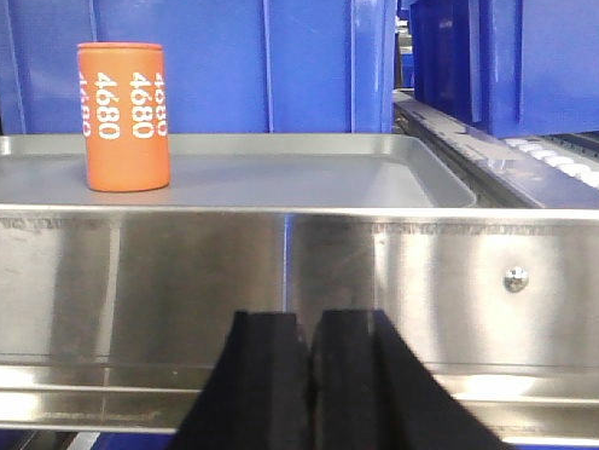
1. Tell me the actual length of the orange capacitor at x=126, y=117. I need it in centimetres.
8.2 cm
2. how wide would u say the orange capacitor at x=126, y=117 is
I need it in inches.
1.8 in
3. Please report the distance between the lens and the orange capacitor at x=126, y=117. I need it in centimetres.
32.8 cm
